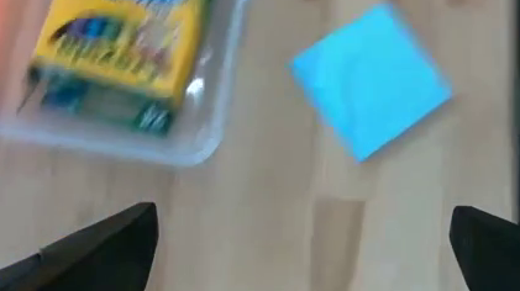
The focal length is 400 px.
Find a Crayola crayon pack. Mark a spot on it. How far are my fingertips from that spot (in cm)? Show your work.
Where the fingertips would meet: pixel (313, 225), depth ≈ 11.0 cm
Crayola crayon pack: pixel (121, 33), depth ≈ 20.6 cm
Ahead = object depth - fingertip depth = 20.6 - 11.0 = 9.6 cm
Right of the fingertips ≈ -9.0 cm
Down from the fingertips ≈ -8.2 cm
Straight-line distance = sqrt(ahead^2 + right^2 + down^2) = sqrt(9.6^2 + (-9.0)^2 + (-8.2)^2) = 15.5 cm
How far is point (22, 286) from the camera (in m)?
0.06
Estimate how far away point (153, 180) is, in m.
0.23
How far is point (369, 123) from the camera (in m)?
0.25
